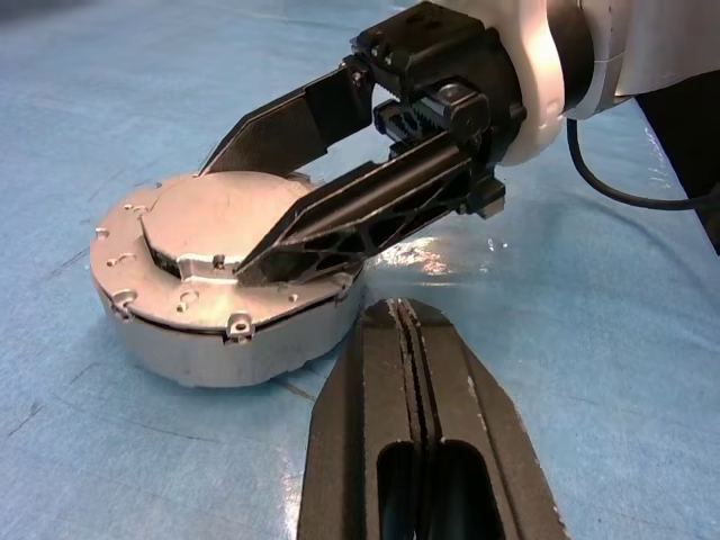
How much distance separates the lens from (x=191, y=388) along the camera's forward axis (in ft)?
0.505

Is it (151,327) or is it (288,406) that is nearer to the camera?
(151,327)

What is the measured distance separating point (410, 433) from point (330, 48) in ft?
1.435

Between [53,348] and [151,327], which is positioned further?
[53,348]

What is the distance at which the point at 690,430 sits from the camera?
152 mm

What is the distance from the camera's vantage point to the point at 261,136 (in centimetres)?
17.0

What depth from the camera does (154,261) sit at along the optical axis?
0.140 m

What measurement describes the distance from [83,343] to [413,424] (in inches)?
5.91

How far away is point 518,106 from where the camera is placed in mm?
135

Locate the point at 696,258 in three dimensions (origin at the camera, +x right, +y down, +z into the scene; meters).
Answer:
(0.169, -0.009, 0.220)

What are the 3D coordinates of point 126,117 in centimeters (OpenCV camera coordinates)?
(-15.9, -10.8, 30.0)

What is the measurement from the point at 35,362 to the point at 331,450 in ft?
0.486

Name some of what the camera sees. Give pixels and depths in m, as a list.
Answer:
- motor housing [226, 343]: 0.129 m

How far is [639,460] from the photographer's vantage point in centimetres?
14.3

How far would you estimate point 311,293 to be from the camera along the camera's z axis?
136 mm

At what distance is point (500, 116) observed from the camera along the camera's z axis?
133 mm

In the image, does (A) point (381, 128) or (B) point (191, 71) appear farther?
(B) point (191, 71)

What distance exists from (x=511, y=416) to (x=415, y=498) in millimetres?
19
